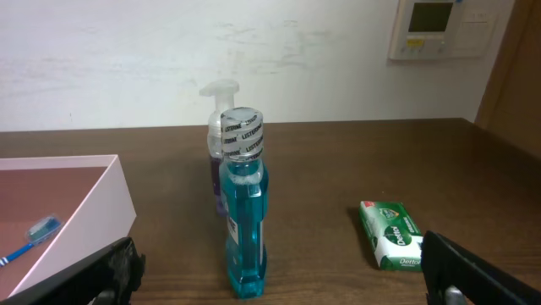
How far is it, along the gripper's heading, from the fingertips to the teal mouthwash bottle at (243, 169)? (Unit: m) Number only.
0.108
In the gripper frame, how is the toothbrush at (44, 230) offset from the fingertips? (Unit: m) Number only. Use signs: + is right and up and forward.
(-0.262, -0.143, 0.176)
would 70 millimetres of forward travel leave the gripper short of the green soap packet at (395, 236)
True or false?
True
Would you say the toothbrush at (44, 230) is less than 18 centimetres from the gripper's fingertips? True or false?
False
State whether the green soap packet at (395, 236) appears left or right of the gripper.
right
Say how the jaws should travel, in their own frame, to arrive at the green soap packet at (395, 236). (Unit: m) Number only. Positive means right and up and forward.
(0.134, -0.131, 0.155)
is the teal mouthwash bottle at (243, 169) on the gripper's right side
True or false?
False
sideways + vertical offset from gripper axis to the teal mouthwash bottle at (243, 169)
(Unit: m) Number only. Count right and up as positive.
(-0.019, -0.026)
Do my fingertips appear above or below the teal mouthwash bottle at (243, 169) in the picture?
Below
